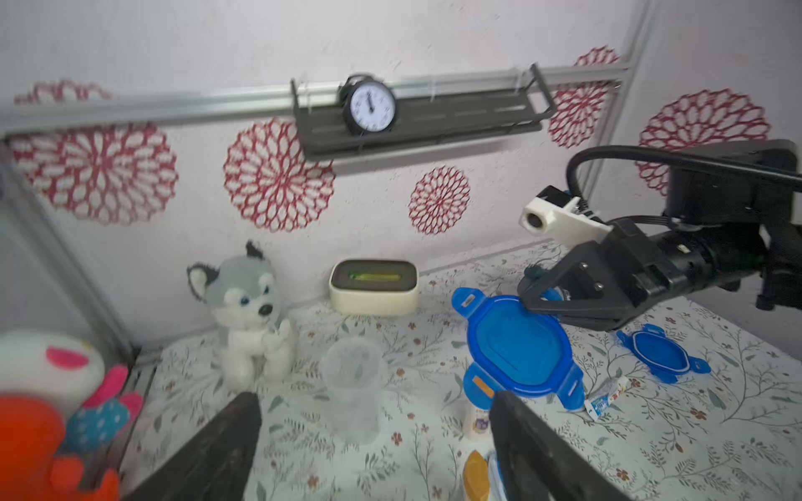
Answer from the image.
Q1. The blue lid at (519, 345): left or right of the hand?
A1. right

Q2. In gripper-forward terms, how far away is the blue lid at (519, 345) from the tips? I need it in m.
A2. 0.110 metres

